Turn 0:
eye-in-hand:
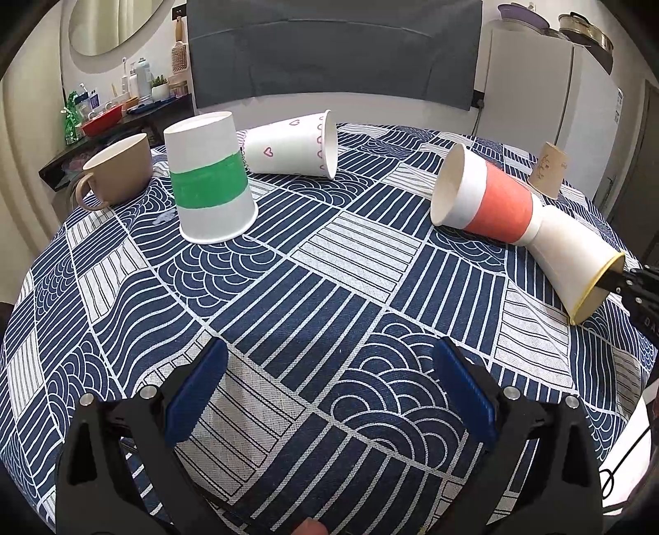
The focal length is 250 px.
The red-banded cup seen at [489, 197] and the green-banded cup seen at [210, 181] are 20 cm apart.
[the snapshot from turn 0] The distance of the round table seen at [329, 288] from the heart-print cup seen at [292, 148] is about 14 cm.
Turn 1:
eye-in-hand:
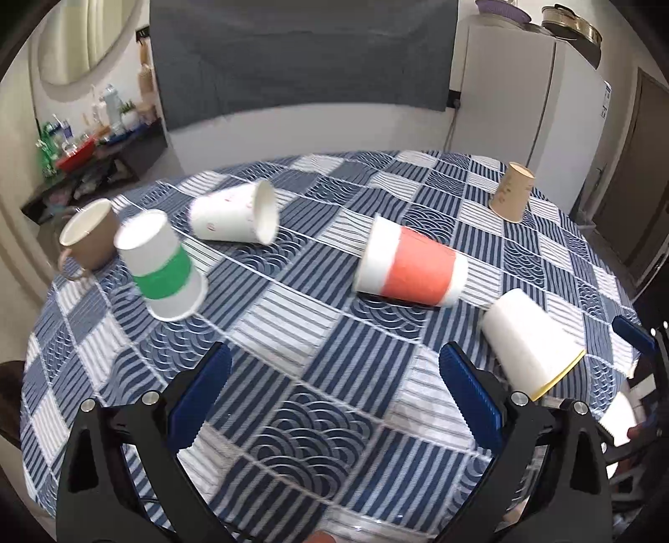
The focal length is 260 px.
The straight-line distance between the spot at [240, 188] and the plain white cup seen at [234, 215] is 3 cm.
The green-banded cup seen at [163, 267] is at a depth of 18 cm.
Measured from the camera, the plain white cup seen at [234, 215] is 24 cm away.
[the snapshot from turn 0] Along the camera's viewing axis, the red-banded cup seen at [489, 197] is 16 cm out.
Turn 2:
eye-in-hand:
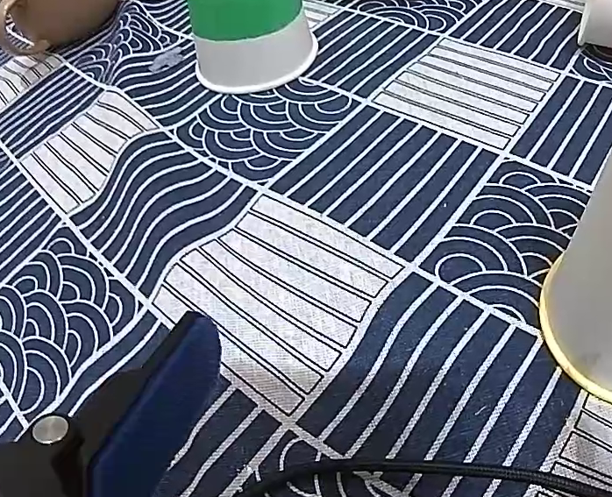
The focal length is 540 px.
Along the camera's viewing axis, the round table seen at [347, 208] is 22 cm out.
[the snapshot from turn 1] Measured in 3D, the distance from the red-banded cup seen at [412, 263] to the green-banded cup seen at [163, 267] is 21 cm.
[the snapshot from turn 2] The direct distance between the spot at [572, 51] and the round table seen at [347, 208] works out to 16 cm.
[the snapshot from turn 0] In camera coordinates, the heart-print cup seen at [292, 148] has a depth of 22 cm.
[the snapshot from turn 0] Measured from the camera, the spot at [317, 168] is 23 cm away.
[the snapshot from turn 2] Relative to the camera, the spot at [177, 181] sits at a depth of 25 cm.
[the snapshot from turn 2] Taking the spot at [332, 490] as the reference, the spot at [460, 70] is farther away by 11 cm.
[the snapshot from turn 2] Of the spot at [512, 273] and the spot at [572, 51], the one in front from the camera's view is the spot at [512, 273].
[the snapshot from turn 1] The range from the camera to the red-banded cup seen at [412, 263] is 20 cm.
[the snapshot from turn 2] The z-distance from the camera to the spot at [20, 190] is 27 cm.
